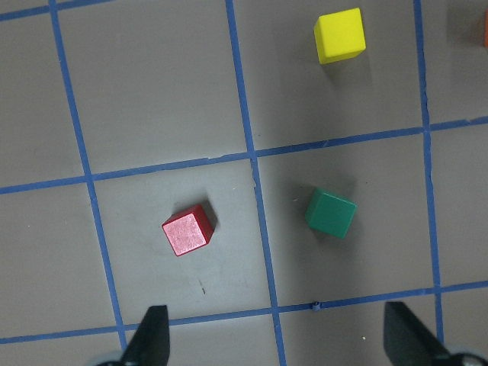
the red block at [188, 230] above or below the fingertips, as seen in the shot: above
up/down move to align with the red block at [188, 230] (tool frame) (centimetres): down by 3.9
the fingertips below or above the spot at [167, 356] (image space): above
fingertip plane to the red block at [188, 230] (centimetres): 30.5
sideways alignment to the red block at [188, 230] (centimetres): left by 9.1
